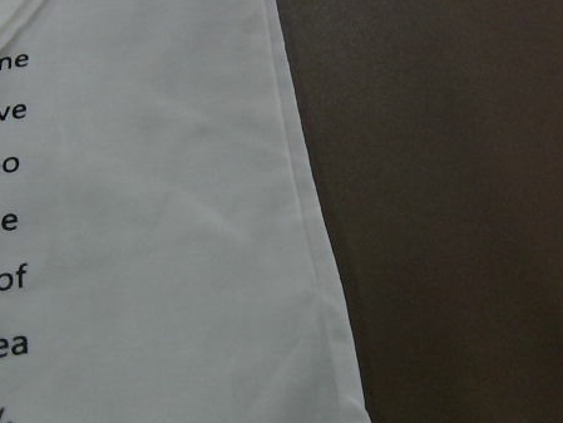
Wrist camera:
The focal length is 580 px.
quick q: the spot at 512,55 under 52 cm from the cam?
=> yes
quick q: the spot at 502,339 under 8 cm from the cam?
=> no
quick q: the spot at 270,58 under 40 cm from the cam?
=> yes
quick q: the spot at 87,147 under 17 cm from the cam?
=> no
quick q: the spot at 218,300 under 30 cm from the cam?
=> yes
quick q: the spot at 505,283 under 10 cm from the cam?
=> no
